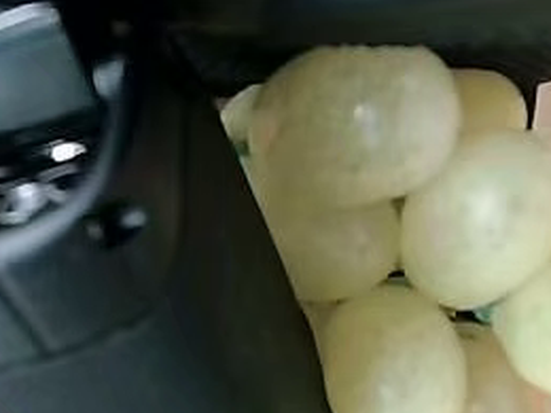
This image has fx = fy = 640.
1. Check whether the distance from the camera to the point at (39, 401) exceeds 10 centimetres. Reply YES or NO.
NO.
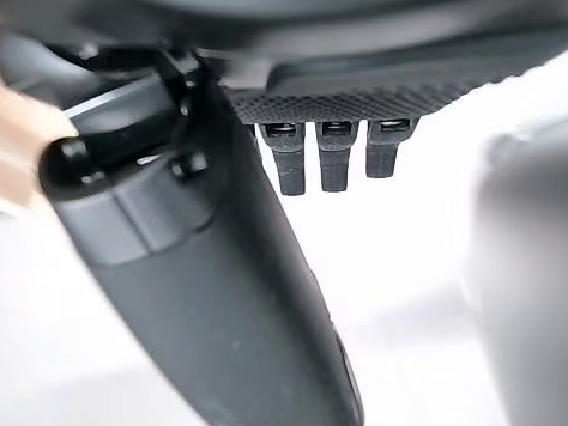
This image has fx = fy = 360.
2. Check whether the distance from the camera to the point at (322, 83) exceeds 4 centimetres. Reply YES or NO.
YES.
